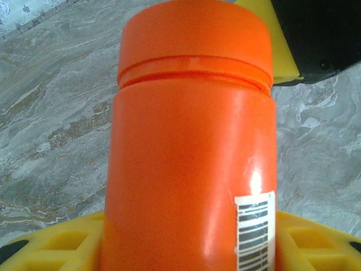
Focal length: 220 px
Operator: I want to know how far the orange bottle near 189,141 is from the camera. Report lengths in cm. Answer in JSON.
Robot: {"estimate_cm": 5.3}
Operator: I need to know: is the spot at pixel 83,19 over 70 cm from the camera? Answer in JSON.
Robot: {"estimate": false}
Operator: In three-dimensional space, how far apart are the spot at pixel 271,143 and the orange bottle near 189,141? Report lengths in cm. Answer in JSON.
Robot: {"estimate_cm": 2.6}
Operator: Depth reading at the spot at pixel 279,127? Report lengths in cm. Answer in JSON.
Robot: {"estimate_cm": 35.4}
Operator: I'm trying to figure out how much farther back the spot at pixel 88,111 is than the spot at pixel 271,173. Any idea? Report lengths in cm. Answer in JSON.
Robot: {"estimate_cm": 26.0}
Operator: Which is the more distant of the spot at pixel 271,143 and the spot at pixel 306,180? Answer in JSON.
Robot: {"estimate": "spot at pixel 306,180"}
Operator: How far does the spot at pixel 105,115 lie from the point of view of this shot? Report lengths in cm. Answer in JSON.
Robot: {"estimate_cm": 32.1}
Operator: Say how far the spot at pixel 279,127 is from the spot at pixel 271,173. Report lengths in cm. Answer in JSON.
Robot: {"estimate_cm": 32.1}
